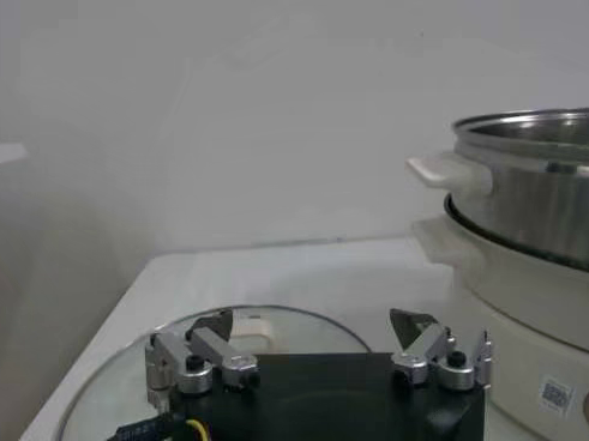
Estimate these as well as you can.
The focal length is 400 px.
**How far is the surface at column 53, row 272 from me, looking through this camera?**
685 millimeters

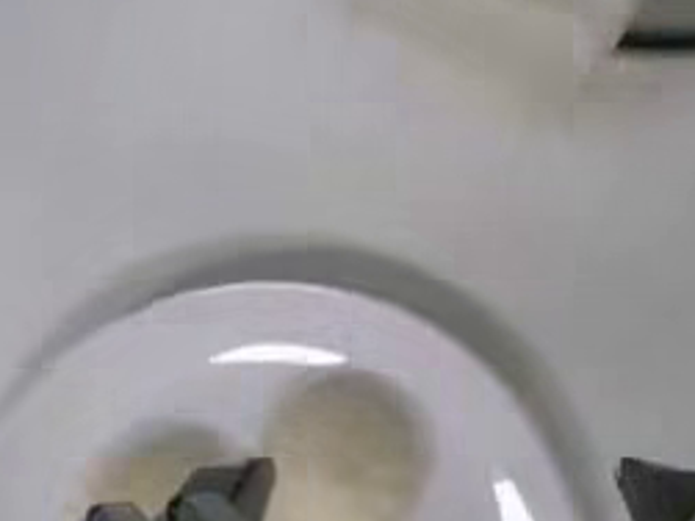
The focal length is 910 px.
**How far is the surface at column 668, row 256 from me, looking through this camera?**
478 millimeters

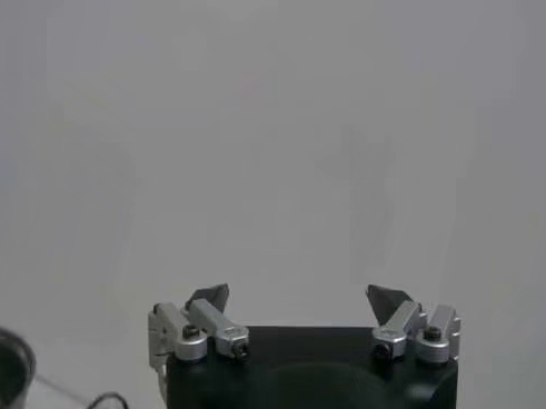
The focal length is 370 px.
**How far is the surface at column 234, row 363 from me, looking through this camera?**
140 millimeters

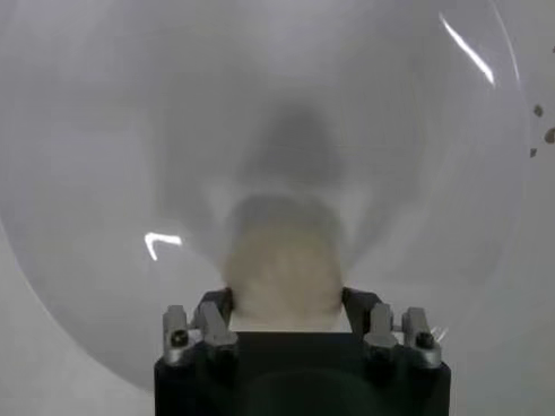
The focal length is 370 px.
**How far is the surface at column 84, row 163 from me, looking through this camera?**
215 millimeters

